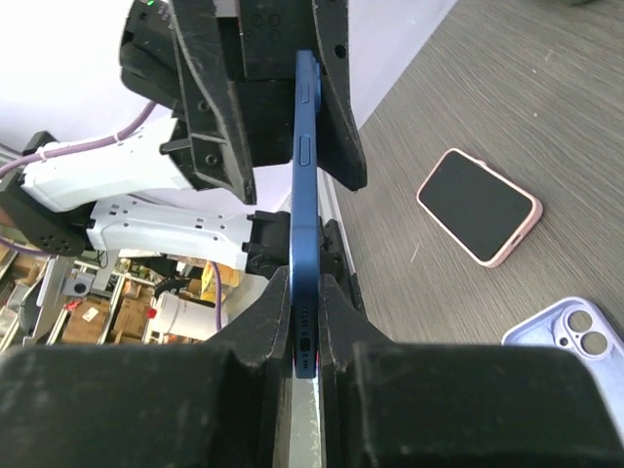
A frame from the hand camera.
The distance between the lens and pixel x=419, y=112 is 0.54 m.
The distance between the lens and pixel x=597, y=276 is 0.27 m.
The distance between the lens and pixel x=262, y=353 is 0.07 m.
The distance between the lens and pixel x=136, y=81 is 0.29 m.
